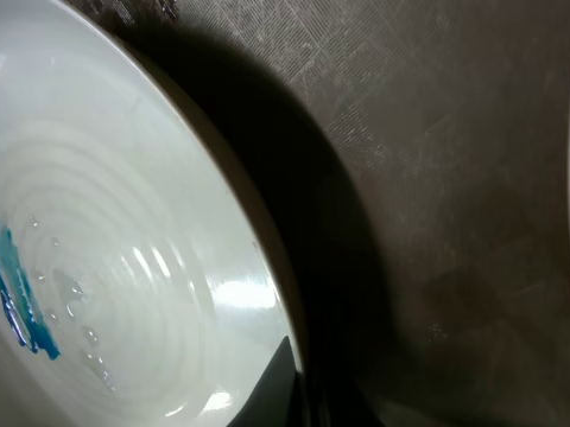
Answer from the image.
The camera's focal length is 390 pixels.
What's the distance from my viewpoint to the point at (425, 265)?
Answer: About 0.077 metres.
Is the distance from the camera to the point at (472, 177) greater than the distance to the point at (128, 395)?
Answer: Nope.
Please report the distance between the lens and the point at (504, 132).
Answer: About 0.063 metres.
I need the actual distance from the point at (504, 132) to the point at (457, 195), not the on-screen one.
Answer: About 0.013 metres.
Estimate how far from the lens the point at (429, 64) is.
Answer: About 0.066 metres.
